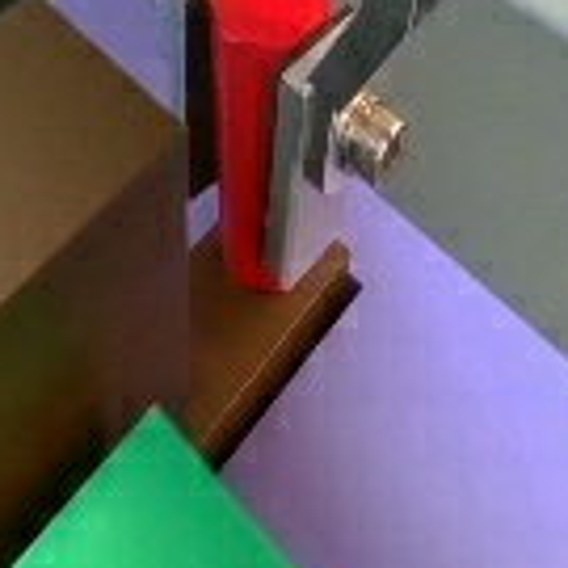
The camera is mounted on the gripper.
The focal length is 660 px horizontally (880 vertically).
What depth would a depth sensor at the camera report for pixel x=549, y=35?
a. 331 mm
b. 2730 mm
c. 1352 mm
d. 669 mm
a
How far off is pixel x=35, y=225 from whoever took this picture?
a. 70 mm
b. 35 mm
a
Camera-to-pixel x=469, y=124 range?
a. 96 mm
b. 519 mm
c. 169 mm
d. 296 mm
d
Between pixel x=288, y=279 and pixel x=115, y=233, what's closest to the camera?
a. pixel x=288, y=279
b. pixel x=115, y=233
b
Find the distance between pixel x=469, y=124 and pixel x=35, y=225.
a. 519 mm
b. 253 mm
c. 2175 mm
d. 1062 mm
b
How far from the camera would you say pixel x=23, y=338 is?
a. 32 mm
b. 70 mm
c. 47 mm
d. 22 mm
b
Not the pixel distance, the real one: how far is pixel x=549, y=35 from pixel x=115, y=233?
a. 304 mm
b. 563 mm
a
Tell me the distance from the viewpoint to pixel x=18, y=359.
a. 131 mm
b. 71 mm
b
